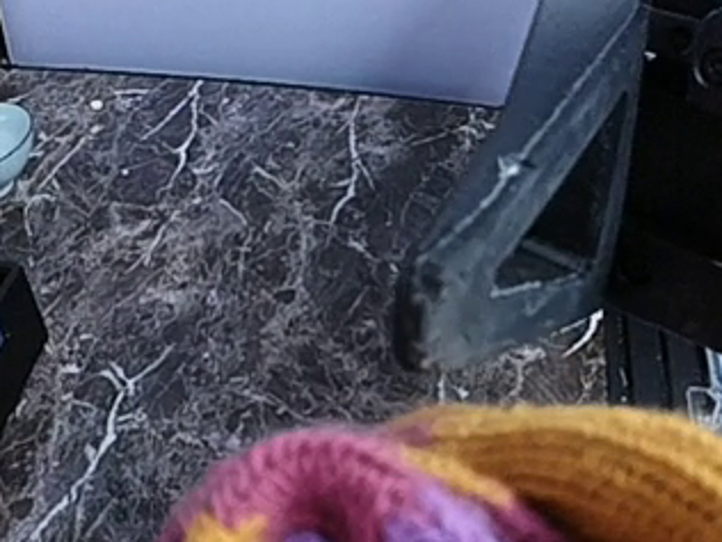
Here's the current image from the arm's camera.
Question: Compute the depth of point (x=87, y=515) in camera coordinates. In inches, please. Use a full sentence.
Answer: In this image, the depth of point (x=87, y=515) is roughly 18 in.

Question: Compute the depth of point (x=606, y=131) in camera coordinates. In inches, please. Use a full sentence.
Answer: In this image, the depth of point (x=606, y=131) is roughly 5 in.

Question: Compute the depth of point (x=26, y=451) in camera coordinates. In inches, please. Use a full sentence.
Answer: In this image, the depth of point (x=26, y=451) is roughly 19 in.

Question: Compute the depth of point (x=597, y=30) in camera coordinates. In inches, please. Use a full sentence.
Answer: In this image, the depth of point (x=597, y=30) is roughly 5 in.

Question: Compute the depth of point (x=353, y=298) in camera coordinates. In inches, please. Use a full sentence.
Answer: In this image, the depth of point (x=353, y=298) is roughly 23 in.

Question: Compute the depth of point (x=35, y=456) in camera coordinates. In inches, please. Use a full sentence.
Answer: In this image, the depth of point (x=35, y=456) is roughly 19 in.

